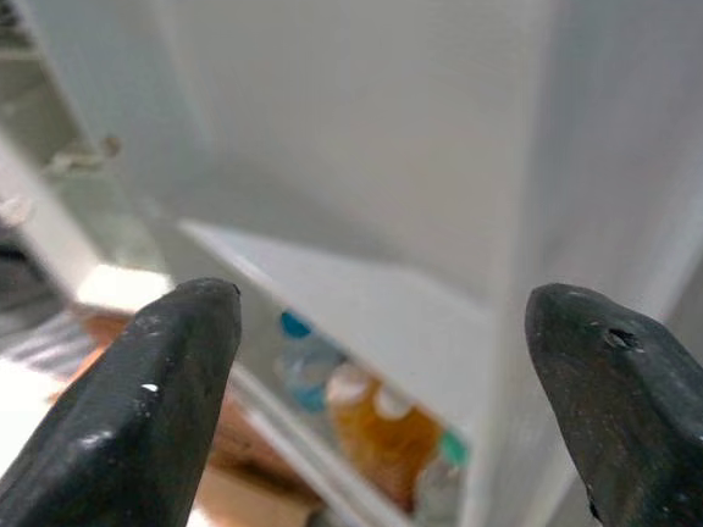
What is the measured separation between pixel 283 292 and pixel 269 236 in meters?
0.058

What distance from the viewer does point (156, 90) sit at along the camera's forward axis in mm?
396

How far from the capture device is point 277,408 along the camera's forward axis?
561mm

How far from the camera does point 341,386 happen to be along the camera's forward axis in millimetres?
476

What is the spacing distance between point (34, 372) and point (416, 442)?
1.007 m

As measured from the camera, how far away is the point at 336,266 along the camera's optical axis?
35.7 centimetres

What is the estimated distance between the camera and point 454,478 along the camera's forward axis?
42.7 cm

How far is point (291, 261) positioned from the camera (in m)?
0.367

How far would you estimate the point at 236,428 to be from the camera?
2.646ft

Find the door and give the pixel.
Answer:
[363, 140]

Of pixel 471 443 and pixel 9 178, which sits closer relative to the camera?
pixel 471 443

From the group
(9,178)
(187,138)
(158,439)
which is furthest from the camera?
(9,178)

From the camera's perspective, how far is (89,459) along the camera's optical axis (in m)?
0.055

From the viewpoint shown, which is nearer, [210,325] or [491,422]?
[210,325]

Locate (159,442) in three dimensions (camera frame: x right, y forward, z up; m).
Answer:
(-0.024, 0.062, -0.023)

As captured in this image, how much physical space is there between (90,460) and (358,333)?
26.7 centimetres

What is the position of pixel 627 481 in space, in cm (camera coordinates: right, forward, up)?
(3.8, 6.7, -3.0)

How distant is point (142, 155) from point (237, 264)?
131mm
